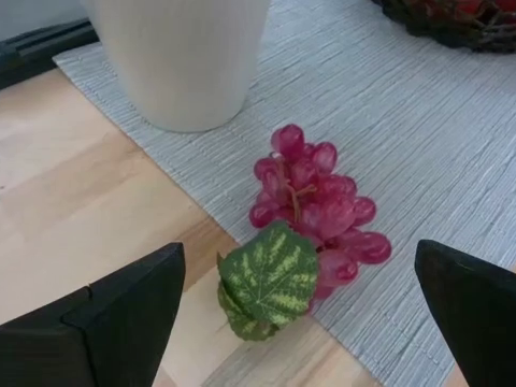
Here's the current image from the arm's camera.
> Which object, the white plant pot near (181, 43) or the leaf near (269, 269), has more distance to the camera? Answer in a sentence.
Of the white plant pot near (181, 43) and the leaf near (269, 269), the one with the larger depth is the white plant pot.
> Set the gripper width for the leaf near (269, 269): how wide is it in m? Answer in a sentence.
The leaf near (269, 269) measures 0.044 metres across.
